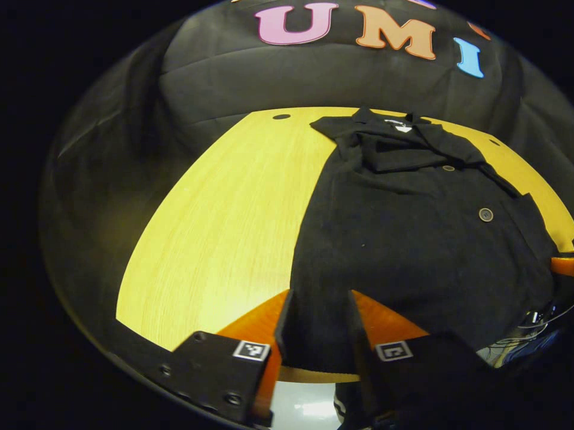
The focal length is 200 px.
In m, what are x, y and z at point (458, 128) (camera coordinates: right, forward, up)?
(0.604, 0.405, 0.378)

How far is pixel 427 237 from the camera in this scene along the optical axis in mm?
141

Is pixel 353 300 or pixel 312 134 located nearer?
pixel 353 300

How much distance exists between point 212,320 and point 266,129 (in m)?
0.42

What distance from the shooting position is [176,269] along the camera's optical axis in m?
0.16

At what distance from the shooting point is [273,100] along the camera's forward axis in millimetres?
580

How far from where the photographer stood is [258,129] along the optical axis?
0.41 meters

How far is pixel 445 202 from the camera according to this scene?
16.5cm

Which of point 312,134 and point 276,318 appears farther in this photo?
point 312,134

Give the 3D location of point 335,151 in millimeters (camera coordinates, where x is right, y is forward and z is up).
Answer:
(71, 269, 112)

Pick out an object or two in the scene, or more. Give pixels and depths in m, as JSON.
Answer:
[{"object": "black shirt", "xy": [412, 238], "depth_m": 0.144}, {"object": "yellow tabletop", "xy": [222, 221], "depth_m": 0.197}]

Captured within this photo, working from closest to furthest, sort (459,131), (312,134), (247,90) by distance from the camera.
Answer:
(312,134)
(459,131)
(247,90)

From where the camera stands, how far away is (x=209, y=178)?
0.27 m

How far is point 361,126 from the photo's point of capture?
33.2 cm

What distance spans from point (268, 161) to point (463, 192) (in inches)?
11.35

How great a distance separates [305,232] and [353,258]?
0.168 feet

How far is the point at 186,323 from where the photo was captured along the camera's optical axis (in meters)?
0.12

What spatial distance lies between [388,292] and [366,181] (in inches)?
5.58
